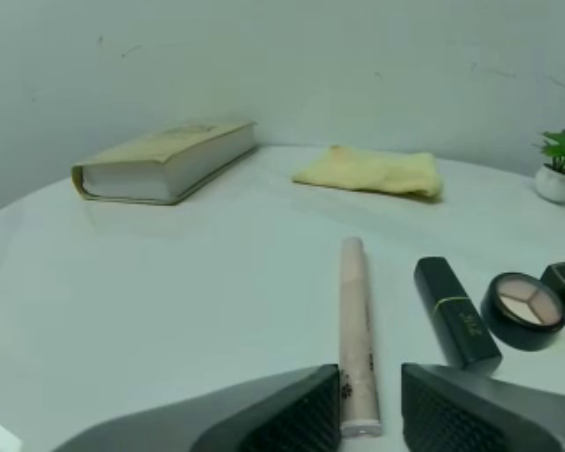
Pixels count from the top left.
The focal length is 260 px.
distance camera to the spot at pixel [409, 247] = 18 centimeters
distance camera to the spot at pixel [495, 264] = 15 centimeters
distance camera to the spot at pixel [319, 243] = 20 centimeters
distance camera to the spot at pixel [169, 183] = 28 centimeters
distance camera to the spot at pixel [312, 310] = 14 centimeters
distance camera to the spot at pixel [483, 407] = 5 centimeters
